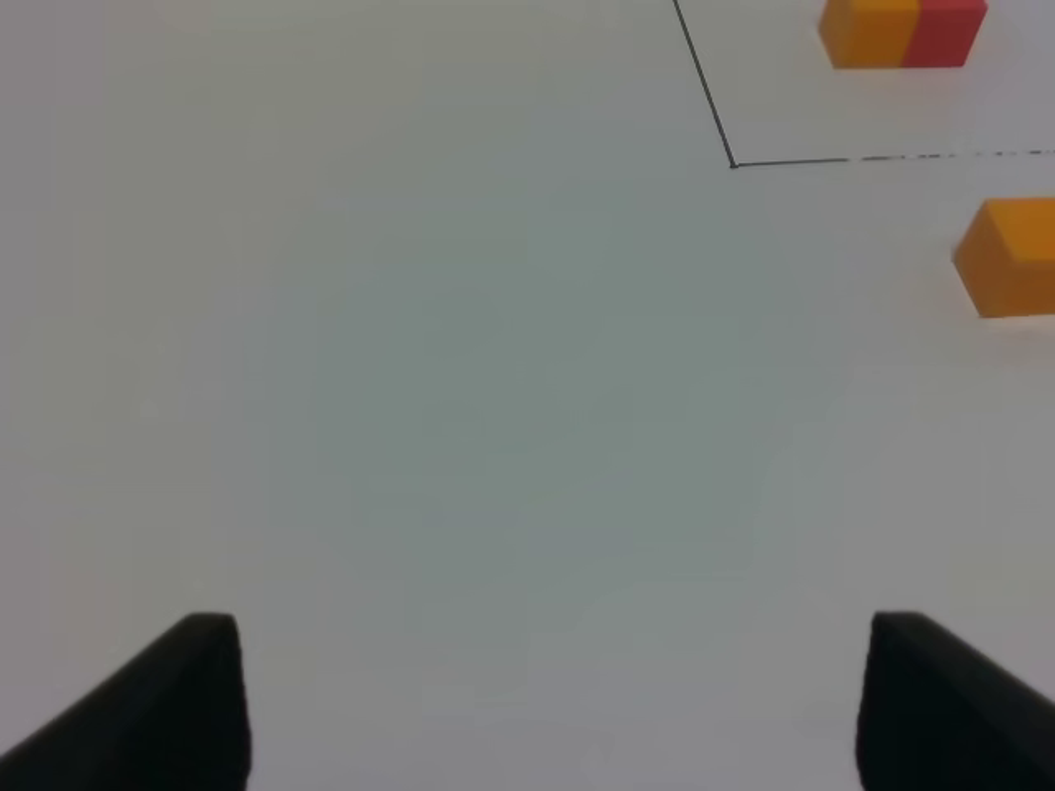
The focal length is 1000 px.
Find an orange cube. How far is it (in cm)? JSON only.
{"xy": [1006, 254], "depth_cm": 43.7}
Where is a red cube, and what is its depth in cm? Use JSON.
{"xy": [947, 28], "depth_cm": 55.7}
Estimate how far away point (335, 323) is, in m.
0.448
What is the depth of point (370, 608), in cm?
36.4
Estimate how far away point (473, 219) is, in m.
0.491
